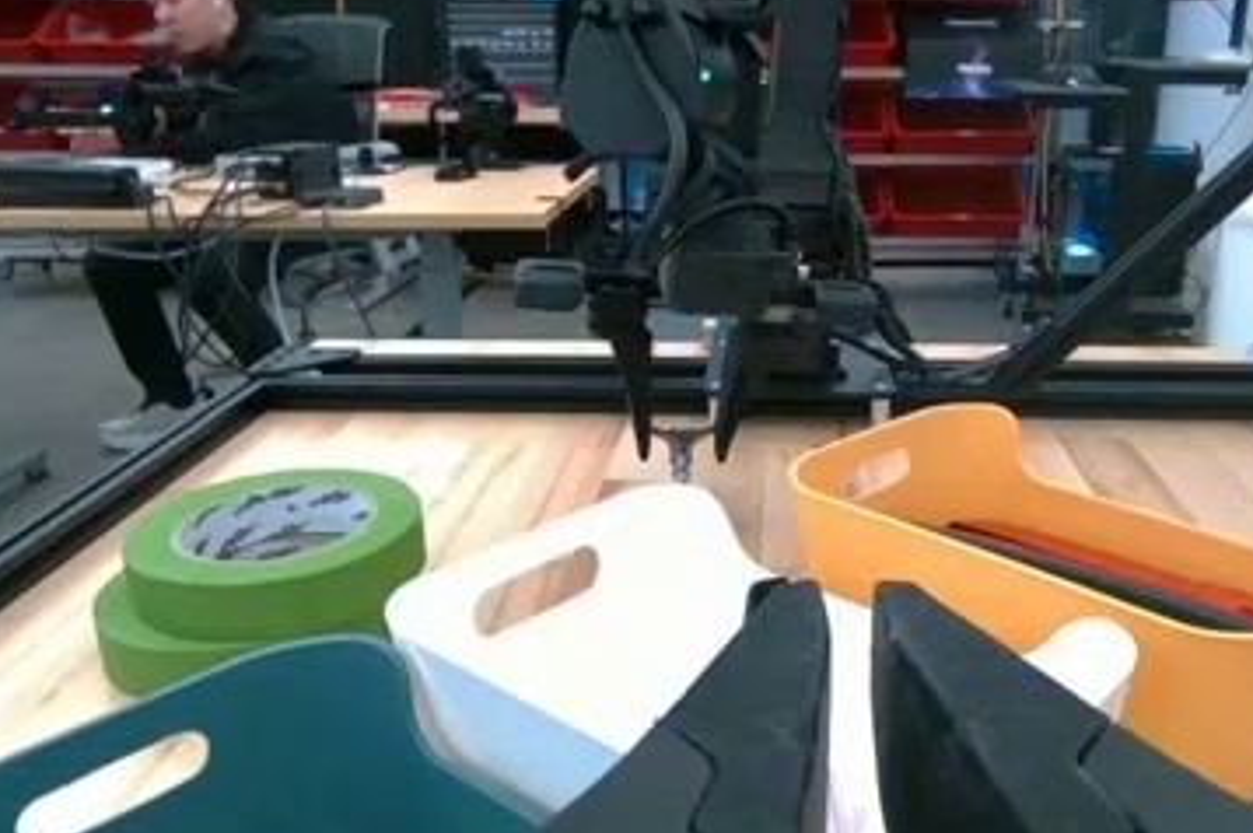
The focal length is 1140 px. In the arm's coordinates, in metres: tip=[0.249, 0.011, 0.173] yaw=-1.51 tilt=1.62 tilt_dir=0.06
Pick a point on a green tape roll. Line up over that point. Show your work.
Green tape roll: at (271, 558)
Where the gripper would land: below the picture
Error right in the picture ≈ -0.200 m
Error up in the picture ≈ 0.316 m
Picture right, in the arm's axes = (cos(yaw), sin(yaw)) = (cos(-1.51), sin(-1.51)) = (0.061, -0.998)
Picture up, in the arm's axes = (-sin(yaw), cos(yaw)) = (0.998, 0.061)
Move = error right · picture right + error up · picture up = -0.200 · (0.061, -0.998) + 0.316 · (0.998, 0.061) = (0.303, 0.219) m
Target = tip + move = (0.249, 0.011) + (0.303, 0.219) = (0.552, 0.230) m
Length of the move = √(0.303² + 0.219²) = 0.374 m
Lined up before the move (within 0.02 m)? 0.374 ≥ 0.02, so no
